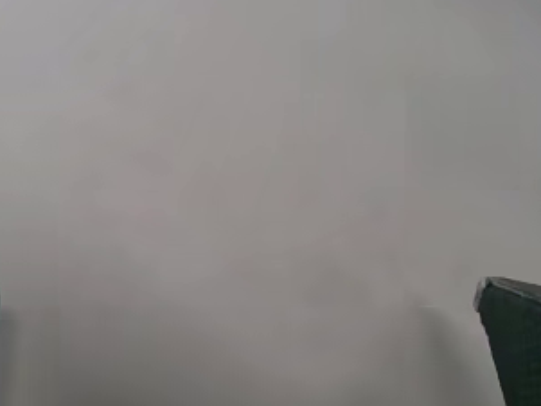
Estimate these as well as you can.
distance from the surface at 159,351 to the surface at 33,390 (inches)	0.8
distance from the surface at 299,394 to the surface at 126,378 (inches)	1.0
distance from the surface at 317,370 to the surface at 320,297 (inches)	0.5
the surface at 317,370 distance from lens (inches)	4.3
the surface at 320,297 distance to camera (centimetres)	11.7
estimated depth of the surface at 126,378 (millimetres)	103
